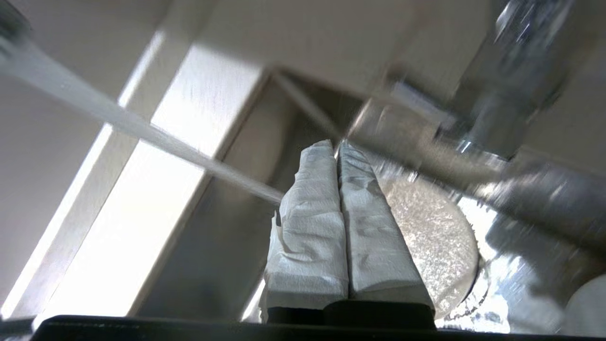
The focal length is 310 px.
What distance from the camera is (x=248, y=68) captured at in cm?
35.6

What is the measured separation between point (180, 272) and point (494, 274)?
1.302 feet

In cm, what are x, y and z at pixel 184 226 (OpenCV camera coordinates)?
(-14.5, 6.5, 37.0)

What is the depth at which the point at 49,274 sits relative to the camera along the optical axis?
430 mm

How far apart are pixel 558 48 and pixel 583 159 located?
78mm

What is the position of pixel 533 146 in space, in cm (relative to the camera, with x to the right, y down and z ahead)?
(15.5, -1.8, 20.5)

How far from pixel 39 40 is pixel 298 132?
308 mm

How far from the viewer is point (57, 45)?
1.109 ft

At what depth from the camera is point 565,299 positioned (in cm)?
34.1

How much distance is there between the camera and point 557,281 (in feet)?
1.140

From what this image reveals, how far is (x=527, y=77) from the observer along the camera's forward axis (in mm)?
162

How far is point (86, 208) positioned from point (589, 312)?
622 millimetres

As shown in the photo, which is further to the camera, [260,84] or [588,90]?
[260,84]

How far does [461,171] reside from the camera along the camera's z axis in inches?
15.62

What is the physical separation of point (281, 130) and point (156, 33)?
20.5 centimetres

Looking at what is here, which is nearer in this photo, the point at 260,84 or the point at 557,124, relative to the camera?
the point at 557,124

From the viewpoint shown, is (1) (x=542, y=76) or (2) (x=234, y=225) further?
(2) (x=234, y=225)

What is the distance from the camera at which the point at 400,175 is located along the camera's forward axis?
445 millimetres

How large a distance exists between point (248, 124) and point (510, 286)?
372 millimetres

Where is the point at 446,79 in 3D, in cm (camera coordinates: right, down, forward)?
(11.3, -7.3, 24.2)

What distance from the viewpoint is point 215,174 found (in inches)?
14.55
